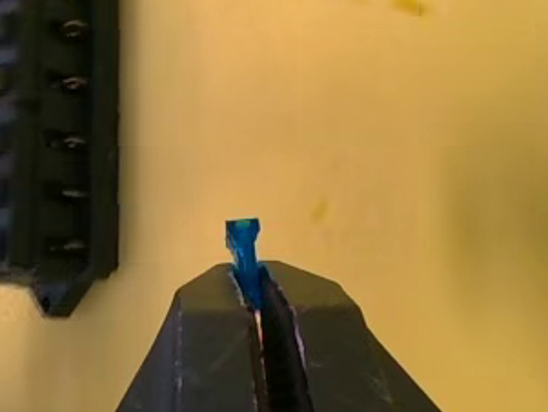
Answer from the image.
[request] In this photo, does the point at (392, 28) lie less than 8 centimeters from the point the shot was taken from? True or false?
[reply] false
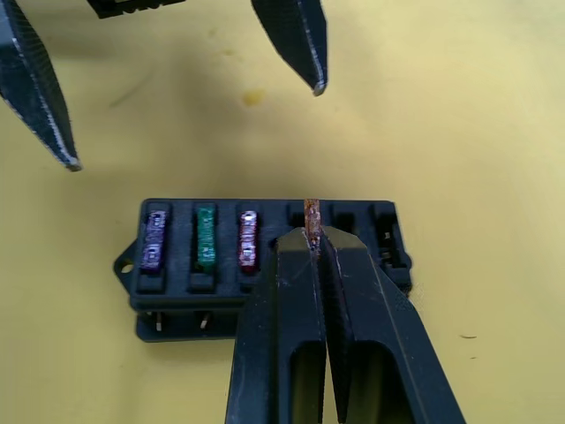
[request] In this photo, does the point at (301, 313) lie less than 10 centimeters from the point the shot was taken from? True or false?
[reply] true
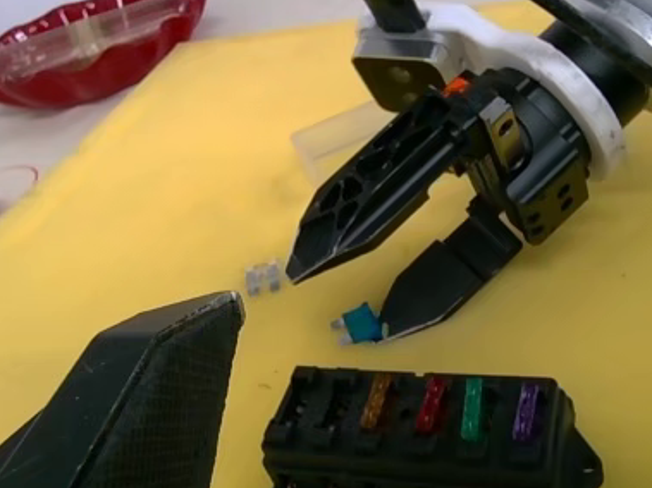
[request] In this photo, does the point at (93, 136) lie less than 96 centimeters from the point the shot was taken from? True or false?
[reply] true
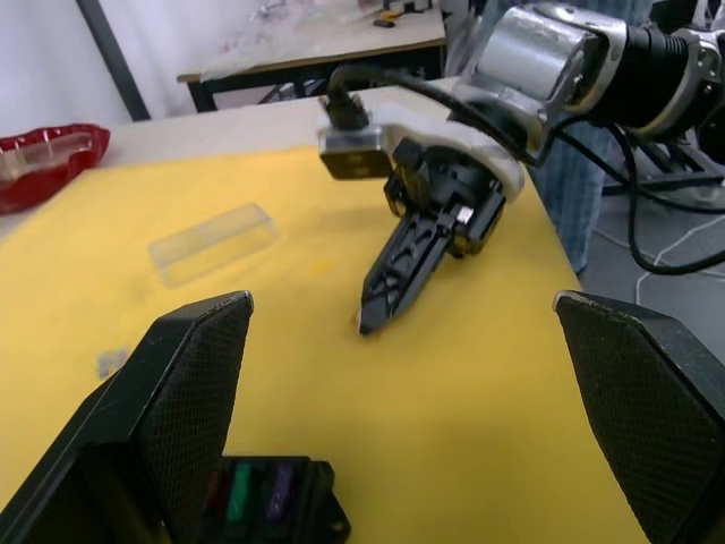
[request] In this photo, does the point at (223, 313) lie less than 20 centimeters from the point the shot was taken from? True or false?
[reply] true
